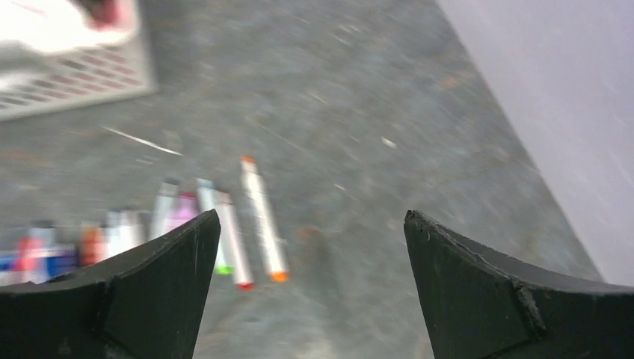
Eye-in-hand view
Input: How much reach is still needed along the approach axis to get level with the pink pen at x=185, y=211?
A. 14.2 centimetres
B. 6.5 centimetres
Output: B.
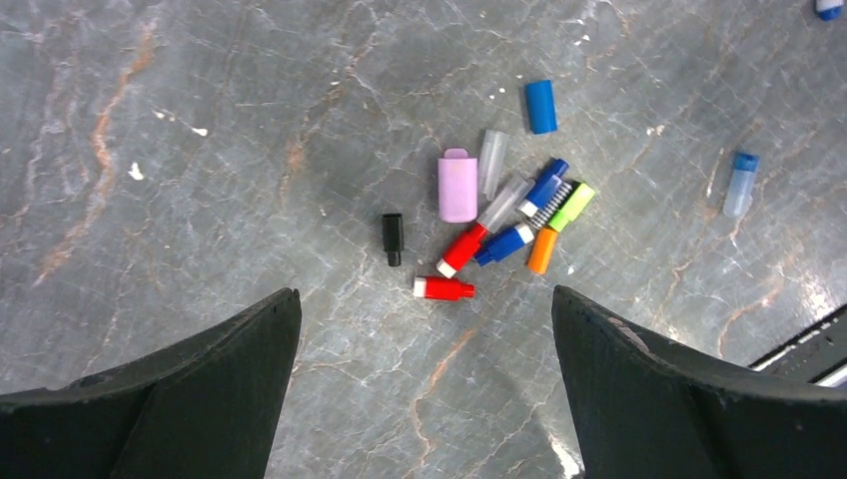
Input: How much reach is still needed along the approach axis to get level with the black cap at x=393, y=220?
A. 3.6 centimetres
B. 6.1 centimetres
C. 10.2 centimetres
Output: C.
